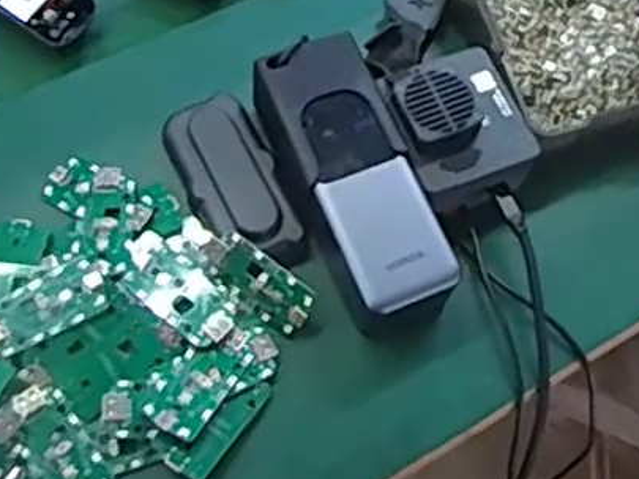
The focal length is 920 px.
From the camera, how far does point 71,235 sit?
1.643ft

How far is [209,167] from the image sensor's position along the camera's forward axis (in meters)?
0.51

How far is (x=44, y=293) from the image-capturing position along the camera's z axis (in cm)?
48.3

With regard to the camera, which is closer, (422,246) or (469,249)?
(422,246)

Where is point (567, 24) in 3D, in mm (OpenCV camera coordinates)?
(151, -131, 544)

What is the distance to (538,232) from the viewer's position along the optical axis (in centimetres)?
52.3

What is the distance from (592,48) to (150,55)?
0.894 ft

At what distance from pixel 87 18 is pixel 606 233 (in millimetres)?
339

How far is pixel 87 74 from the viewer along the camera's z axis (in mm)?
568

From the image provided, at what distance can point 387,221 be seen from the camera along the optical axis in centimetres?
47.2

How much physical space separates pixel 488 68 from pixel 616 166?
0.10 meters

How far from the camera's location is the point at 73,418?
46.8 centimetres

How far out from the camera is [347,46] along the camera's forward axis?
499 millimetres

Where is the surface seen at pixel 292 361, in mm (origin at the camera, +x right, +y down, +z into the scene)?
(-14, 64, 493)

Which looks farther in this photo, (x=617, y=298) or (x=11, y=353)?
(x=617, y=298)

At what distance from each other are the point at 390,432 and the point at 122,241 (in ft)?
0.57

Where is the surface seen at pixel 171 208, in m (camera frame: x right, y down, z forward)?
(-0.082, -0.018, 0.518)

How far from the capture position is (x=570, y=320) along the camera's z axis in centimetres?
50.6

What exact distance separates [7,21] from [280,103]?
0.693 feet

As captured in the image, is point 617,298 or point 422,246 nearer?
point 422,246

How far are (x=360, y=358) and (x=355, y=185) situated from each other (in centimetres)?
9.4
